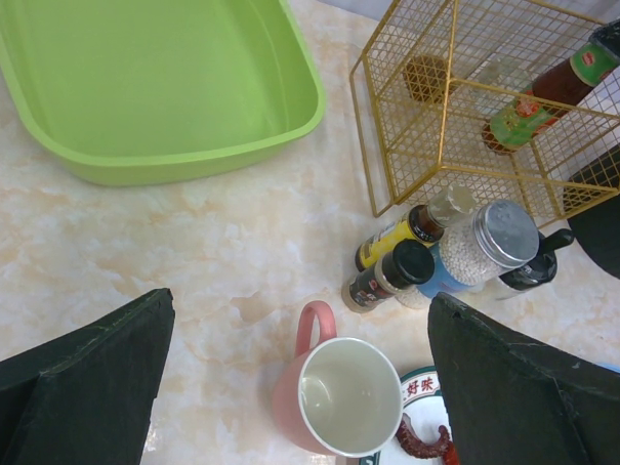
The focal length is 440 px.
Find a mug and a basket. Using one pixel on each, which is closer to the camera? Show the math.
Mug: pixel (335, 399), depth ≈ 38.5 cm
Basket: pixel (492, 43), depth ≈ 68.7 cm
Comparison: 38.5 < 68.7
Closer: mug
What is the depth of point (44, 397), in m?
0.076
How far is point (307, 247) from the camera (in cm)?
46.5
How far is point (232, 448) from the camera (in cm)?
36.6
